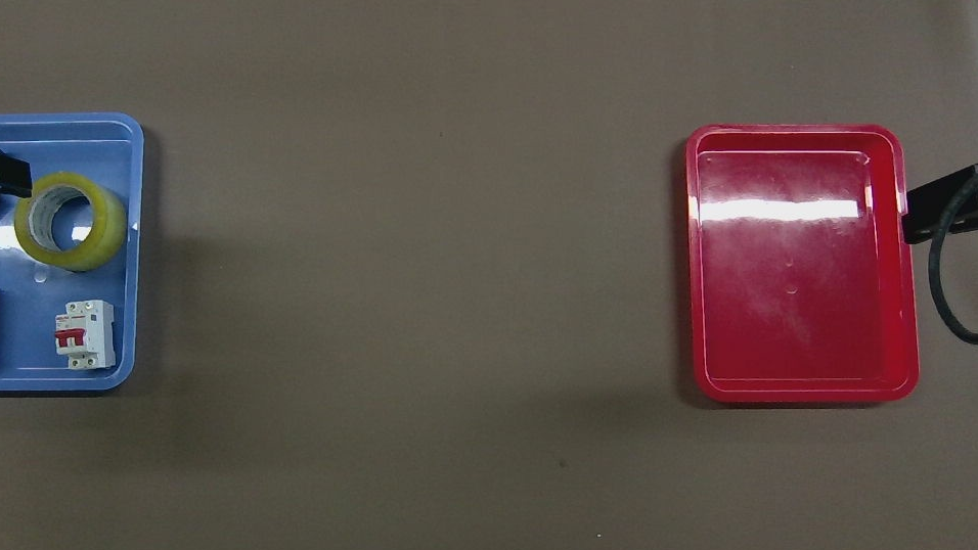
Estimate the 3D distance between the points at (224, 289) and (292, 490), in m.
0.26
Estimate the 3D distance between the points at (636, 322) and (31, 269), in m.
0.73
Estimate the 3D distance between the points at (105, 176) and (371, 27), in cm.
38.2
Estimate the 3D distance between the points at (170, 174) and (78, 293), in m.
0.18
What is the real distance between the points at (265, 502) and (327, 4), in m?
0.62
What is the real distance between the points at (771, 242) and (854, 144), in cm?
15.8
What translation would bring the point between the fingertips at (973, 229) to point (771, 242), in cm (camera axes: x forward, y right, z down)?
35.7, 3.1, -1.3
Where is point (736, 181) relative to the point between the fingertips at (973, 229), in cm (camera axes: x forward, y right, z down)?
37.3, -0.6, -9.0
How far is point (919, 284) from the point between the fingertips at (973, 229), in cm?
38.7
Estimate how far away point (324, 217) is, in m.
0.87
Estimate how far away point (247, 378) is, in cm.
84.7
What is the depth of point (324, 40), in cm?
89.0
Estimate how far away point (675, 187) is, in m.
0.87
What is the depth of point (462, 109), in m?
0.88
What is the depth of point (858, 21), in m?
0.89
